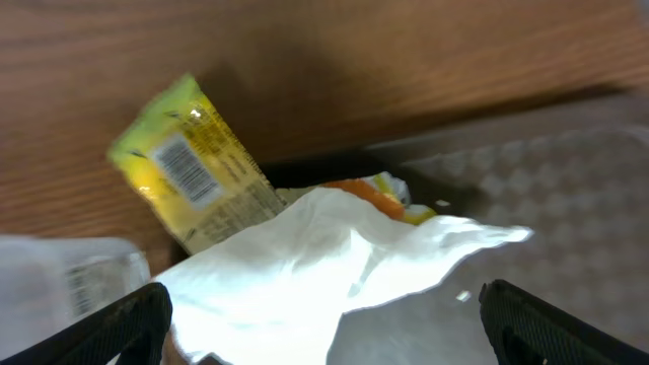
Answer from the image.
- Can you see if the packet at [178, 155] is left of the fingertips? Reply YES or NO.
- YES
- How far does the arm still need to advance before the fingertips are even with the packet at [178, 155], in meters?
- 0.054 meters.
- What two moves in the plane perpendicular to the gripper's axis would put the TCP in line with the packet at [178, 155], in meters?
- Left by 0.060 meters, up by 0.024 meters.
